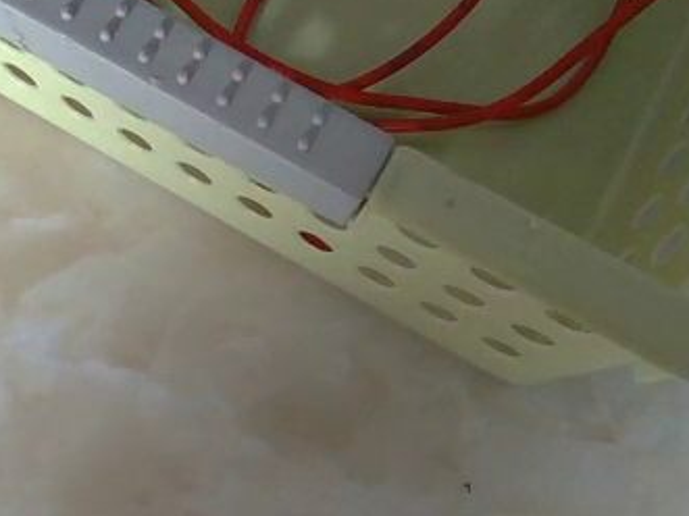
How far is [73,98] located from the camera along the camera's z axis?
0.167 m

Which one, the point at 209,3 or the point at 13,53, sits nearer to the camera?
the point at 13,53

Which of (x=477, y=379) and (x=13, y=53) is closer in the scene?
(x=13, y=53)

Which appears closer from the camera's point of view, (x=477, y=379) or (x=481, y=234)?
(x=481, y=234)

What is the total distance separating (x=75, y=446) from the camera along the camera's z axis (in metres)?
0.172

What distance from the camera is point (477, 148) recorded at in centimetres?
21.1

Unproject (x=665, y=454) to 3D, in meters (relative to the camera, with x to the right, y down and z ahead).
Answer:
(0.074, 0.046, 0.202)

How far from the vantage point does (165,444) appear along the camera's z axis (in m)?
0.176

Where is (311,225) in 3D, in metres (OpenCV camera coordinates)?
(-0.007, -0.006, 0.168)

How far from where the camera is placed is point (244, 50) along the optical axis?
7.59 inches

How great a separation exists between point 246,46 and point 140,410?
0.288 ft

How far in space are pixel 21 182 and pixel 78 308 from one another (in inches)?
1.35

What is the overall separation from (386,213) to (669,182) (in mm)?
100

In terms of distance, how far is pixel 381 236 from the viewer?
154 mm

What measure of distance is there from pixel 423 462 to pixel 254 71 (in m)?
0.107

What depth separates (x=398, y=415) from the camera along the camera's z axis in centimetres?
19.0

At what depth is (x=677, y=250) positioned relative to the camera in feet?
0.548

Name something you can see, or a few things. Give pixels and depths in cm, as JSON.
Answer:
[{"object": "gray strip", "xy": [142, 57], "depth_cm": 11.2}]
